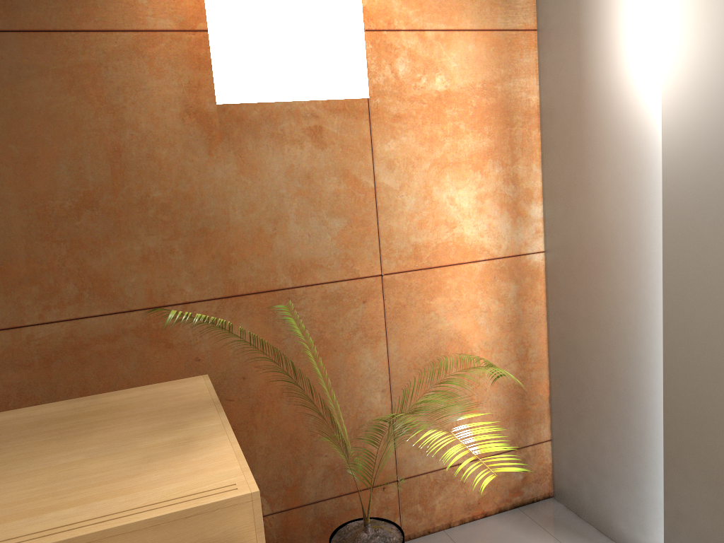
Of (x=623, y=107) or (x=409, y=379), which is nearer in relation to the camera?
(x=623, y=107)

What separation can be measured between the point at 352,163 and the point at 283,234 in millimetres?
395

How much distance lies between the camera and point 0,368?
2145 millimetres

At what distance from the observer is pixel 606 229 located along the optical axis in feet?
8.11

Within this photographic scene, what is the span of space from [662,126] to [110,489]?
1911 millimetres

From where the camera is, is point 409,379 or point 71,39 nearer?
point 71,39

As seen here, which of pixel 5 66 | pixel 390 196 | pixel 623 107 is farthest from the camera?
pixel 390 196

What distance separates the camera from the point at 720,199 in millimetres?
1866

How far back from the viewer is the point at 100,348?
2249mm

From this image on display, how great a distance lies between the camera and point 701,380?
6.58ft

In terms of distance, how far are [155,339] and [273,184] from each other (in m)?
0.72

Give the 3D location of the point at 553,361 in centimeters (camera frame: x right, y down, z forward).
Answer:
(89, 42, 291)

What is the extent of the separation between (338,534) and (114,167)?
160cm

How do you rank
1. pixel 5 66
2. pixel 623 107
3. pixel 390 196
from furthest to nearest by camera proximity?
pixel 390 196, pixel 623 107, pixel 5 66

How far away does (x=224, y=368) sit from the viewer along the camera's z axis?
2.42 m

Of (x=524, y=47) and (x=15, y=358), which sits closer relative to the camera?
(x=15, y=358)

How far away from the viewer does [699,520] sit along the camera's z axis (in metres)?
2.09

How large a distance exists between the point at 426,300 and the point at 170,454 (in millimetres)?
1321

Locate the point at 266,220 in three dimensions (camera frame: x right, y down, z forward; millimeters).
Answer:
(-365, -194, 2406)

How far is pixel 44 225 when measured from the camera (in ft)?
7.02

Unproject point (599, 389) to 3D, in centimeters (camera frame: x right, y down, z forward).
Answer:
(100, 50, 263)

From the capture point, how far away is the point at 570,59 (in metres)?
2.54

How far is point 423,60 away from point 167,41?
99 centimetres
